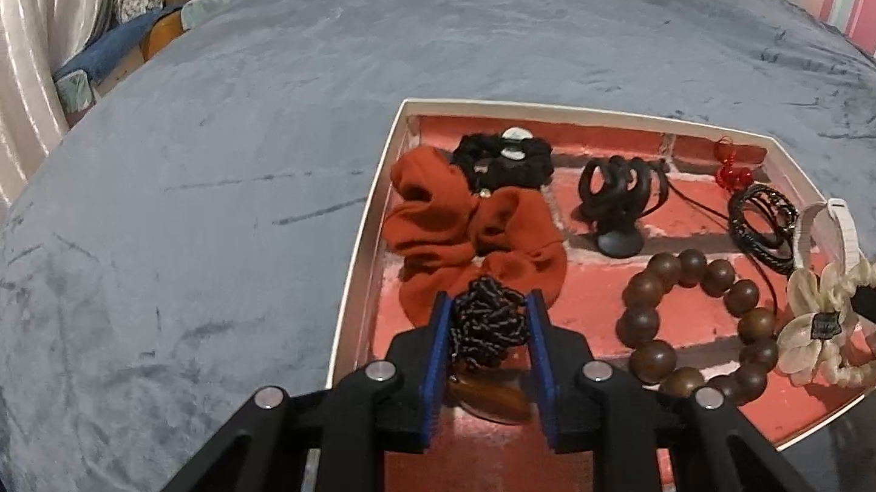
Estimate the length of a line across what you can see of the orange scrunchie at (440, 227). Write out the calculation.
Real size ≈ 7.5 cm
Edges: (386, 241), (550, 215)
Size in the image = √((550 − 386)² + (241 − 215)²) = 166 px
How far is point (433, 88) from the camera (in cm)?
33.9
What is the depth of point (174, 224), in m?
0.185
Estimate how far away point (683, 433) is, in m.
0.059
